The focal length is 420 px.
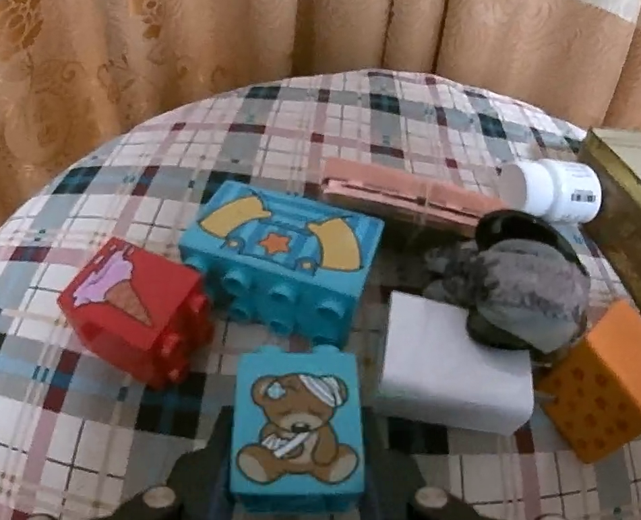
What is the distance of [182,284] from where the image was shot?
0.392 ft

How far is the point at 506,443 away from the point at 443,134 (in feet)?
0.66

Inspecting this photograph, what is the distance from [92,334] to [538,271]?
14.2cm

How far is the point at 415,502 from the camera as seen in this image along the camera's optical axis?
0.229 feet

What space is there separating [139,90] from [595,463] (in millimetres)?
435

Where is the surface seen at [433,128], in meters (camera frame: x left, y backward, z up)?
(-0.075, -0.259, 0.089)

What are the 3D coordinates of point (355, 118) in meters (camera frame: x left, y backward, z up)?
(-0.023, -0.251, 0.090)

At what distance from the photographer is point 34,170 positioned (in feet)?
1.40

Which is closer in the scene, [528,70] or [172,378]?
[172,378]

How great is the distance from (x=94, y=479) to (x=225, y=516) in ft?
0.17

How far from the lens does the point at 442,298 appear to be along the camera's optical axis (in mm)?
140

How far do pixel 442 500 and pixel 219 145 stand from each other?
0.650 feet

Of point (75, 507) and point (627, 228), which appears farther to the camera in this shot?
point (627, 228)

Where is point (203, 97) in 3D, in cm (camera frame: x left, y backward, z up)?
(13.3, -44.8, 19.6)

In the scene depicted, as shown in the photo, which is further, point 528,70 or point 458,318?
point 528,70

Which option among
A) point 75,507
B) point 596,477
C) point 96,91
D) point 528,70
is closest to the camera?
point 75,507

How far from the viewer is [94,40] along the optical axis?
39.0 cm

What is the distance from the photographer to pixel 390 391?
4.45 inches

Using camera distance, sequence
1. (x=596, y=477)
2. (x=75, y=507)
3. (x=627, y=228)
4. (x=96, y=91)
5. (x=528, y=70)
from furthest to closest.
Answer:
(x=96, y=91) → (x=528, y=70) → (x=627, y=228) → (x=596, y=477) → (x=75, y=507)

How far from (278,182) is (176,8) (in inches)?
11.89

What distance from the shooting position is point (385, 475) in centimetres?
8.1

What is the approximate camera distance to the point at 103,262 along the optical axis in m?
0.12

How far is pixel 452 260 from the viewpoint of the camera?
5.40 inches
